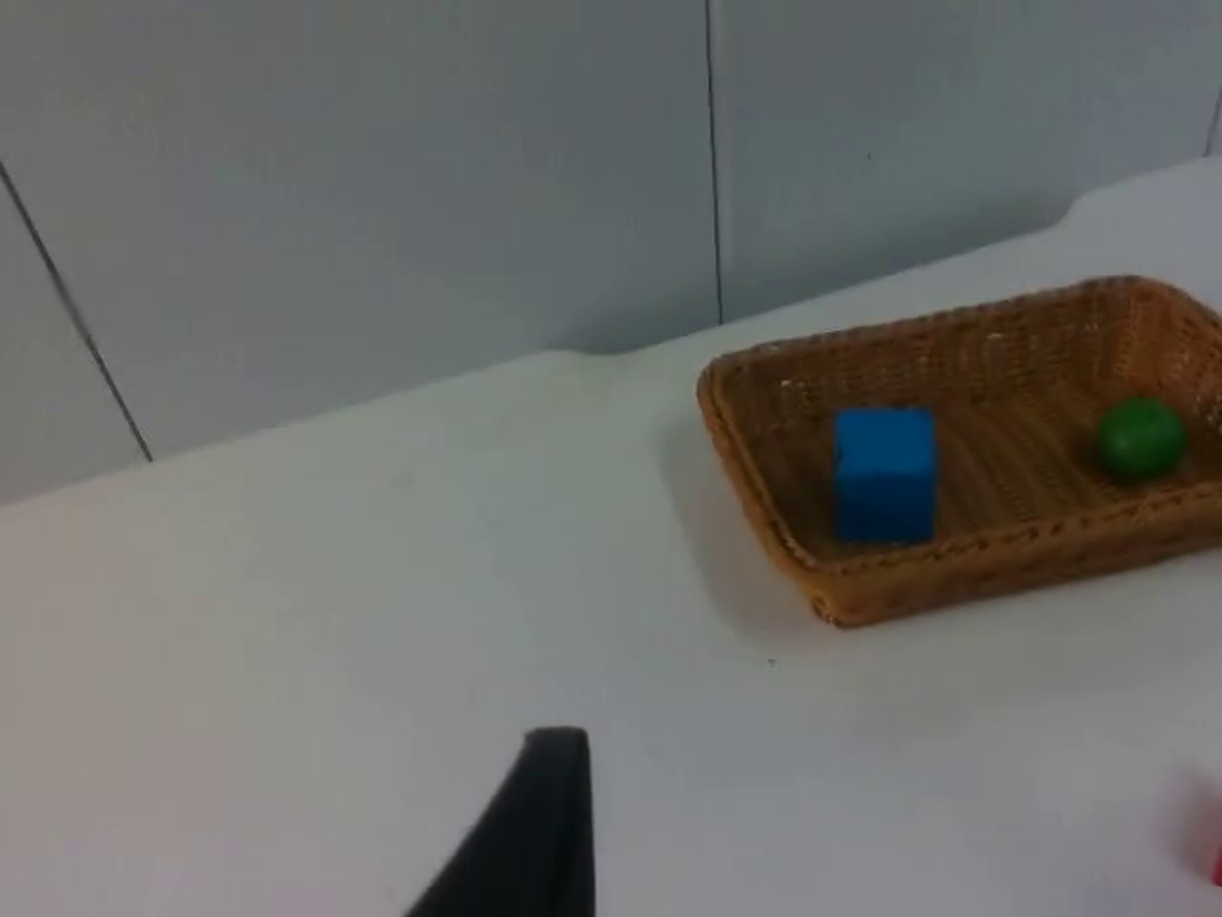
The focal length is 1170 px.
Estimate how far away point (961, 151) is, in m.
0.828
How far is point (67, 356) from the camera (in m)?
0.697
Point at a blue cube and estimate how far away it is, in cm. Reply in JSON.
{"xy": [884, 444], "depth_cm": 60.1}
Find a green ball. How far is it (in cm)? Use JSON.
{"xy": [1142, 440], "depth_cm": 61.5}
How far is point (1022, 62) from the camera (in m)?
0.797
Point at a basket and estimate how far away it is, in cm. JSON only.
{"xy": [1020, 377], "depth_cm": 70.1}
